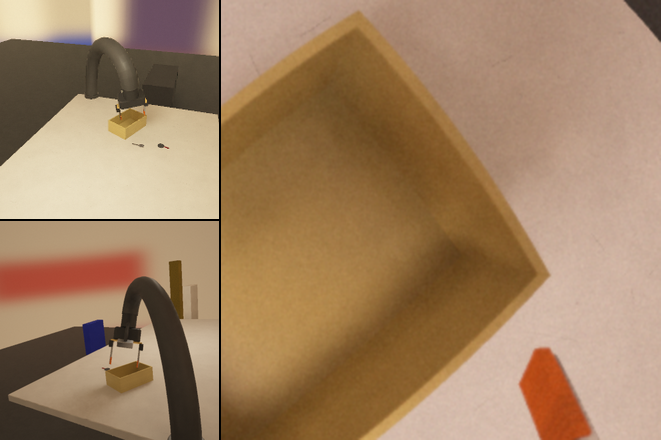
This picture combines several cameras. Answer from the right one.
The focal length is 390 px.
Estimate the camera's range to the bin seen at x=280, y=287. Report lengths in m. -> 0.146 m.
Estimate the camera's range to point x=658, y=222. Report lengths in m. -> 0.254 m.
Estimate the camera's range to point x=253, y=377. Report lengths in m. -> 0.141 m.
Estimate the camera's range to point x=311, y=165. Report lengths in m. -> 0.152 m.
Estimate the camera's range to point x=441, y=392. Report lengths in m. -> 0.183 m.
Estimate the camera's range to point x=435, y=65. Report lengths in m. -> 0.178 m.
